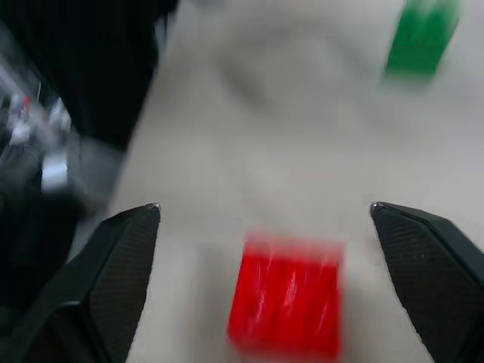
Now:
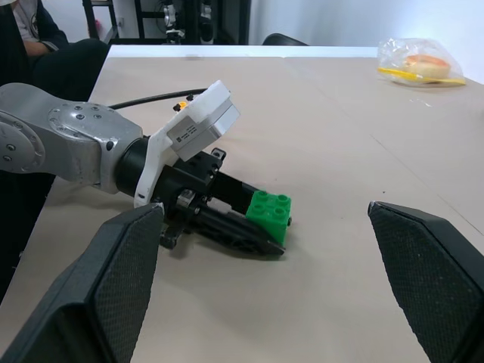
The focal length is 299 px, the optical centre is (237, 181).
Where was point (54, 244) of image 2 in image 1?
[168, 101]
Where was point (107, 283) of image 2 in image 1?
on the gripper
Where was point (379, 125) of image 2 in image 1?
out of view
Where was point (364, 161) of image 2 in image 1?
out of view
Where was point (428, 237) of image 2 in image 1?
on the gripper
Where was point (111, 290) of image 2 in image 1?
on the gripper
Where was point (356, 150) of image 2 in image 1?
out of view
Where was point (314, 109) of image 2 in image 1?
out of view
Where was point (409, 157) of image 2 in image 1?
out of view
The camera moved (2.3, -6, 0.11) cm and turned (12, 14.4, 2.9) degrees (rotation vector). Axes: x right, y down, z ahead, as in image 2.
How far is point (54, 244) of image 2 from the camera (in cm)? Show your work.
In image 1: (168, 101)
Lens distortion: small
Without the rotation = (168, 101) rotated by (-12, -14.4, -2.9) degrees = (83, 167)
Disparity in y = 167 − 244 = -77 px
Pixels from centre = 167 − 181 = -14 px
Depth = (focal length × move down − pixels from centre × move ahead) ÷ disparity = (299 × (-6) − (-14) × 0.11) ÷ (-77) = (-1794 − (-1.54)) ÷ (-77) = -1792.46 ÷ (-77) = 23.3 cm
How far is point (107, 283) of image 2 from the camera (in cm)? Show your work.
In image 1: it moves with the camera, so can't triangulate
Depth by eye ≈ 6.1 cm
